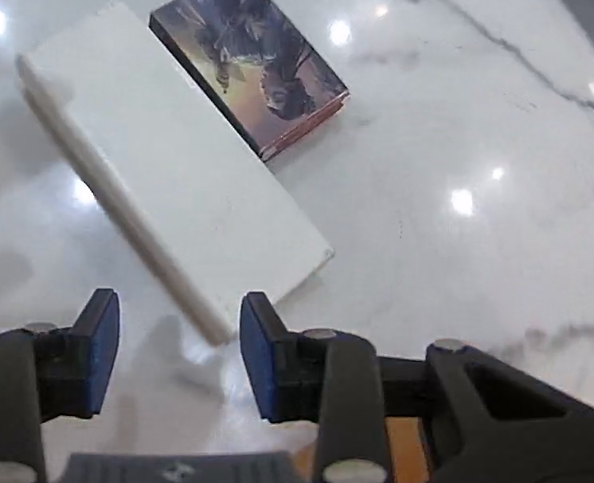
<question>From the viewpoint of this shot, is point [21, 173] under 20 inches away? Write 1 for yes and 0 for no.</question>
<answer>1</answer>
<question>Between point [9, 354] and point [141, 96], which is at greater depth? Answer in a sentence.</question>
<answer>Point [141, 96] is farther.</answer>
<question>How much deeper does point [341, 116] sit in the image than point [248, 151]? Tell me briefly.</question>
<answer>Estimated 1.8 inches.</answer>
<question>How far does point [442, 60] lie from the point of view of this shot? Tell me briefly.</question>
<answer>Looks like 12.4 inches.</answer>
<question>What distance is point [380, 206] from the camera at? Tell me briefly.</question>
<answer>11.2 inches or so.</answer>
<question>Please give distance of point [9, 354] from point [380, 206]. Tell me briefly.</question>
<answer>approx 8.6 inches</answer>
